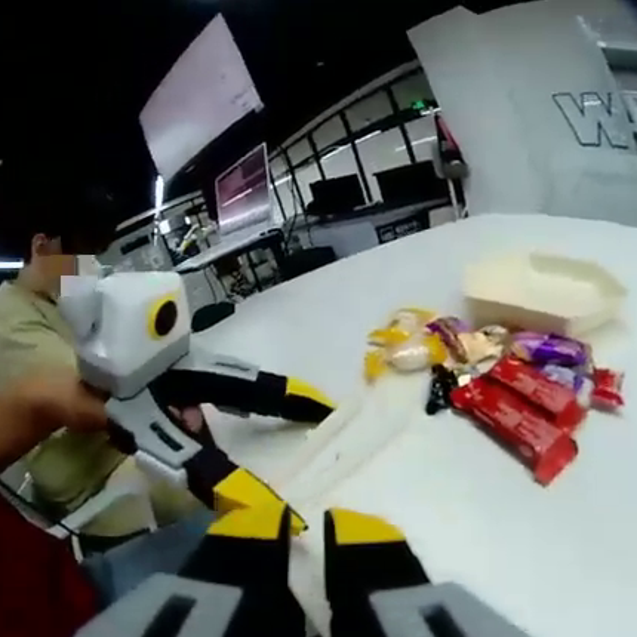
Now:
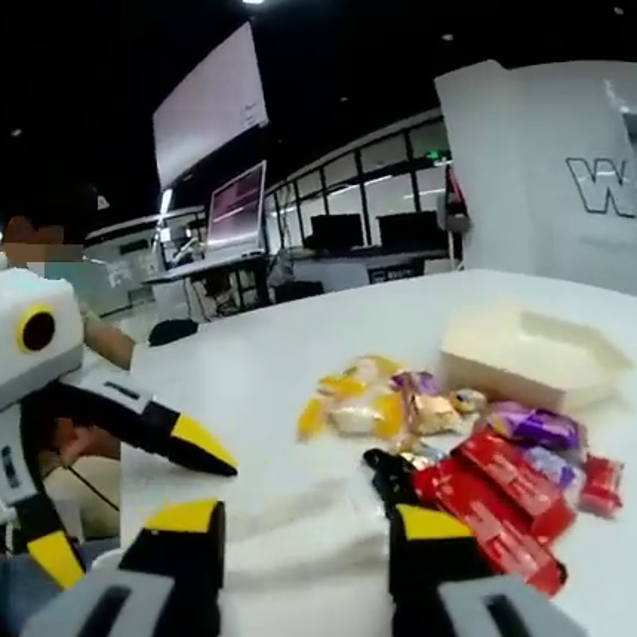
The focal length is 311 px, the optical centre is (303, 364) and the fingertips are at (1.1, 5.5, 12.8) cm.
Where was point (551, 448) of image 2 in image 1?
[563, 364]
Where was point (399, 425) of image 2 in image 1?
[446, 359]
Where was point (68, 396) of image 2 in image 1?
[187, 378]
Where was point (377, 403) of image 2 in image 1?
[423, 346]
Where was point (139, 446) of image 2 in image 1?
[253, 412]
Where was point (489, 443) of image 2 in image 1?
[512, 366]
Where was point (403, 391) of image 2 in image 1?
[442, 334]
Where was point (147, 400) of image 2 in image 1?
[256, 371]
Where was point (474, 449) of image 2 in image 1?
[501, 371]
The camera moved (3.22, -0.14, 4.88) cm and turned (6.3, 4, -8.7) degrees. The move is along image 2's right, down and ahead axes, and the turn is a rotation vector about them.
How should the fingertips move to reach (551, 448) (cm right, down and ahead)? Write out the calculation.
In image 1: (563, 364)
Lens distortion: too large to triangulate
Depth by eye ≈ 14.2 cm
Right of the camera ≈ 15.3 cm
Down from the camera ≈ 5.2 cm
From the fingertips = (right, down, depth) - fingertips = (15.3, 5.2, 14.2) - (1.1, 5.5, 12.8) = (14.2, -0.3, 1.4) cm
Between the fingers? no
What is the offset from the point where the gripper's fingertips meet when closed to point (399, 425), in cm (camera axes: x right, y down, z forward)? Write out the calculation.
In image 1: (446, 359)
Lens distortion: too large to triangulate
Depth by eye ≈ 19.5 cm
Right of the camera ≈ 6.3 cm
Down from the camera ≈ 4.0 cm
From the fingertips = (right, down, depth) - fingertips = (6.3, 4.0, 19.5) - (1.1, 5.5, 12.8) = (5.2, -1.5, 6.7) cm
Between the fingers? no
